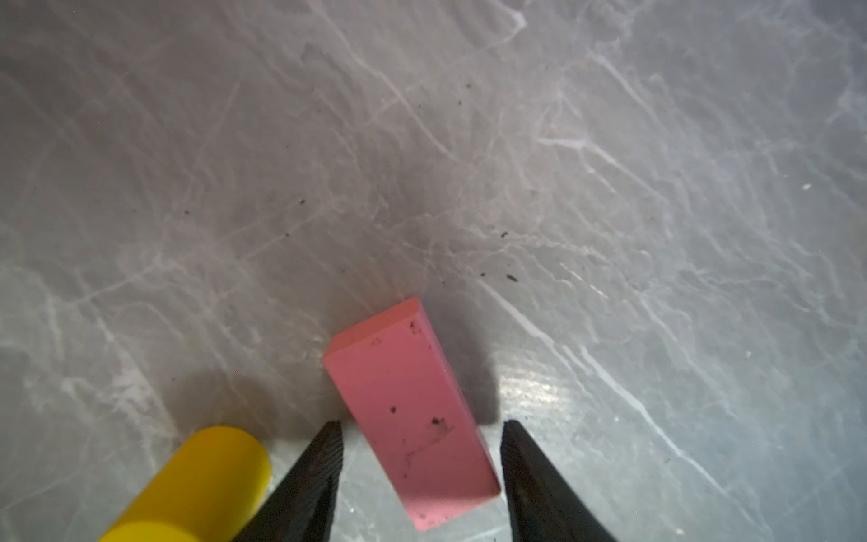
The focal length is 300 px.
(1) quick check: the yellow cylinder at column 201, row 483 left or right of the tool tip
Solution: left
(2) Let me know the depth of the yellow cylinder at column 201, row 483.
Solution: 3.2 inches
